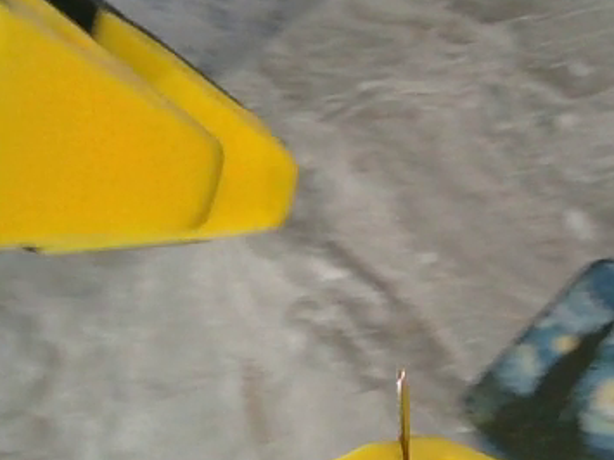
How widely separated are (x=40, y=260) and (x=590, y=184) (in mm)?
501

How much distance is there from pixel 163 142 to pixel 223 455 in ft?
1.31

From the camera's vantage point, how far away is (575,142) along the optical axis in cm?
52.3

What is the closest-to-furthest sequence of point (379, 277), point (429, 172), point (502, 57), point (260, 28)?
point (379, 277) → point (429, 172) → point (502, 57) → point (260, 28)

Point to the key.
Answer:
(405, 415)

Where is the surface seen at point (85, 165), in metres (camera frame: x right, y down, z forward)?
(-0.031, -0.009, 0.100)

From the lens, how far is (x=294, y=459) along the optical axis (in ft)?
1.45

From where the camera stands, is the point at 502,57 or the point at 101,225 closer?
the point at 101,225

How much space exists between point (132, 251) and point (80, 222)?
1.795 ft

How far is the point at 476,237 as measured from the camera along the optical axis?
0.50 m

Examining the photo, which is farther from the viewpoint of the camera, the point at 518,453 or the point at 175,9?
the point at 175,9

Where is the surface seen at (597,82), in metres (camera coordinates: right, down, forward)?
(0.252, -0.129, 0.558)

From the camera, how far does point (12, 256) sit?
0.69m

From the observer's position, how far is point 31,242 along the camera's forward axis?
9.9 centimetres

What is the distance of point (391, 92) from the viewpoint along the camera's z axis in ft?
2.12

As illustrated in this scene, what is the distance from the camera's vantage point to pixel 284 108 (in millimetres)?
692

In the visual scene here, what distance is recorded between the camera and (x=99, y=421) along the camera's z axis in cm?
52.3

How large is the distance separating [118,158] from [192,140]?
0.037ft
